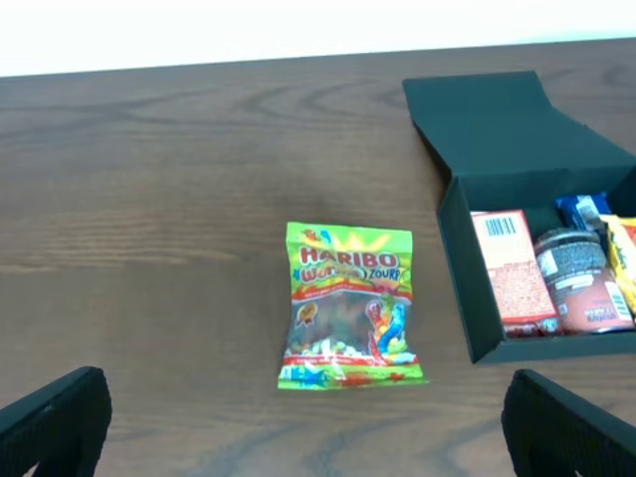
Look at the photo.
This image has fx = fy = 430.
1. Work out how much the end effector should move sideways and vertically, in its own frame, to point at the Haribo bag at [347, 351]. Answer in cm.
4.3 cm right; 20.6 cm down
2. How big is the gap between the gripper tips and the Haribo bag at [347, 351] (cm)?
32.9 cm
